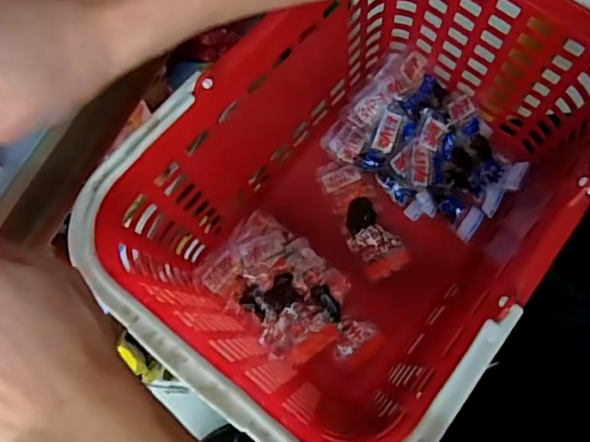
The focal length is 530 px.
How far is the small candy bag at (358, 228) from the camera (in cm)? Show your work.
Edges: (329, 161), (390, 275)
Actual size ≈ 15.1 cm
Size in pixels = √((390 - 329)² + (275 - 161)²) = 129 px
Distance from the camera = focal length × actual size / size in pixels = 530 × 15.1 / 129 = 62.0 cm
